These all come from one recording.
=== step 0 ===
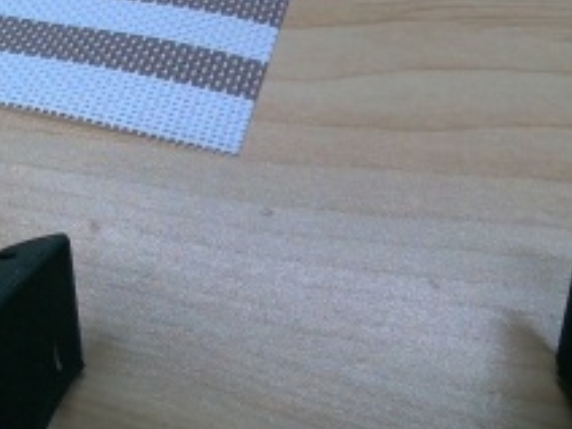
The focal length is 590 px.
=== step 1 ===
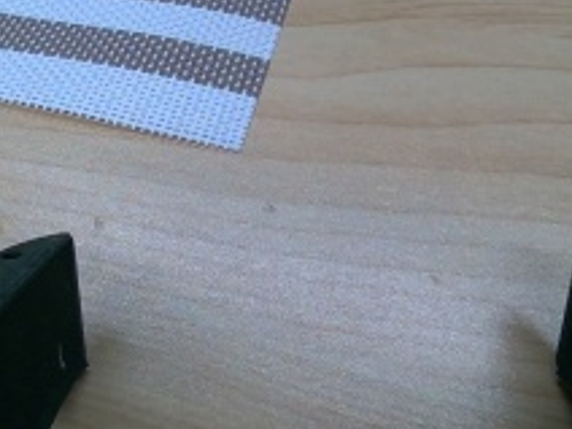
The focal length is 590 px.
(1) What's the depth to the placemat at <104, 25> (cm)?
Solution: Around 14 cm
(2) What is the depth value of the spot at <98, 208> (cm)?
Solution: Around 12 cm
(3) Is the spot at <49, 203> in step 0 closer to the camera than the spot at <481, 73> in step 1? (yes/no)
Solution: Yes
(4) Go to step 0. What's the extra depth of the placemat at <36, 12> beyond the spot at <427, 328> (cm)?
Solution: Around 4 cm
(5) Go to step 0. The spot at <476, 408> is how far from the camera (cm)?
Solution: Around 10 cm
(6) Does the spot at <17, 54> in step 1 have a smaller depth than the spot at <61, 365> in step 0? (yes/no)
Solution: No
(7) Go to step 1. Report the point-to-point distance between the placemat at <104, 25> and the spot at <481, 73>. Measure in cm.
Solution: Around 9 cm
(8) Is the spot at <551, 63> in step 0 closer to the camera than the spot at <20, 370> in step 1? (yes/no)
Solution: No
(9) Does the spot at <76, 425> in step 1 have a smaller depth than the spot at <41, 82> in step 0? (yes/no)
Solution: Yes
